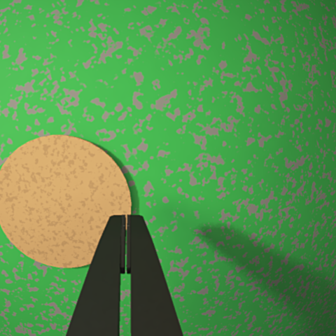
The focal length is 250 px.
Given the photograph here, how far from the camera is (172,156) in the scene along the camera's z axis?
18.1cm

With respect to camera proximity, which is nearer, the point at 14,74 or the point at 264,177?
the point at 14,74

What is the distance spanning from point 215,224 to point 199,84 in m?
0.11

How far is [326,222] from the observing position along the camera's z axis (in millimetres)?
246

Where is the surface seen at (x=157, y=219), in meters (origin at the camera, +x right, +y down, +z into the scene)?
(-0.007, 0.040, 0.188)

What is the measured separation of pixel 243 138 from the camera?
0.19 m

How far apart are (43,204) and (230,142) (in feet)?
0.49

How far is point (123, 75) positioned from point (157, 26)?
0.05 m

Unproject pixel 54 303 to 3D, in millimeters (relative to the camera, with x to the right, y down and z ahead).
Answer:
(-97, 122, 180)

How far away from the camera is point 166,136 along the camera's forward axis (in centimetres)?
17.7

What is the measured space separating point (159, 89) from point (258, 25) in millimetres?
109

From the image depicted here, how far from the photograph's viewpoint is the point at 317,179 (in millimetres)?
227

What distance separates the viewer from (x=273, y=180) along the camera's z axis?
0.689ft

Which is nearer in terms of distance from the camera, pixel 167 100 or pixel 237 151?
pixel 167 100

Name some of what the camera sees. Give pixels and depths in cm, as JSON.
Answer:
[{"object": "coaster", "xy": [59, 199], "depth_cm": 16.1}]

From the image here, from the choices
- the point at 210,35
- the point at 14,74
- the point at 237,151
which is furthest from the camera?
the point at 237,151

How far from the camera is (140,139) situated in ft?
0.56

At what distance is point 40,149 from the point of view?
15.1 cm
